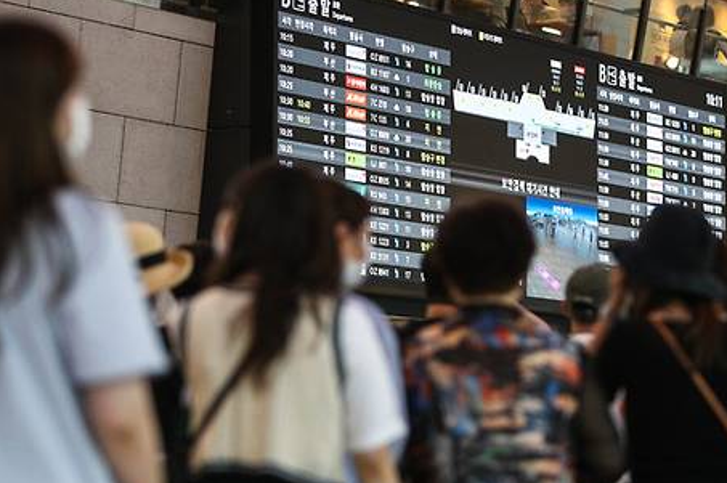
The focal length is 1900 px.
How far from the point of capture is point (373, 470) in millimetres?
3799

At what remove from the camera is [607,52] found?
43.8ft

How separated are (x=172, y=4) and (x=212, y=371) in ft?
24.6

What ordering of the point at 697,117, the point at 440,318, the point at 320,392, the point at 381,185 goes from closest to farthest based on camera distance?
the point at 320,392, the point at 440,318, the point at 381,185, the point at 697,117

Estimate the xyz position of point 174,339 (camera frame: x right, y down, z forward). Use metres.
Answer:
(-0.39, 0.20, 3.92)

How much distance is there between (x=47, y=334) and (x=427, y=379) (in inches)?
59.0

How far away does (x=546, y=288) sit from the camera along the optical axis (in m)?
11.3

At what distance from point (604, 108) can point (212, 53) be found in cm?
258

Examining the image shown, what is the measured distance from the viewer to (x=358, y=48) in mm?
10723

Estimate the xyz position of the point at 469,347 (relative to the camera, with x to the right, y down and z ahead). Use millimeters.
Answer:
(235, 236, 4211)

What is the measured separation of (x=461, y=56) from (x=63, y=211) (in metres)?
8.54

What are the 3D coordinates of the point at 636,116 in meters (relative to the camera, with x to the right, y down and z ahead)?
(1.78, -0.82, 12.31)

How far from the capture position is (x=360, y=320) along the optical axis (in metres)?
3.82

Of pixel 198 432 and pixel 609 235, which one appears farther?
pixel 609 235

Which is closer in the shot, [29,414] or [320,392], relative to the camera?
[29,414]

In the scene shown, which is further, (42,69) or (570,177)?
(570,177)

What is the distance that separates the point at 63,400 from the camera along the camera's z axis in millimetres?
2862

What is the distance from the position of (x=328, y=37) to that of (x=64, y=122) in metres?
7.66

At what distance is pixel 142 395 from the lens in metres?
2.90

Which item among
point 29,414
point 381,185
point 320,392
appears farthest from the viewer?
point 381,185

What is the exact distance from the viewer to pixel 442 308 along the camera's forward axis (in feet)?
17.0

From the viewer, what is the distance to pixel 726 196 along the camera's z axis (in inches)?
511

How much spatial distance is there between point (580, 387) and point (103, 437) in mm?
1645
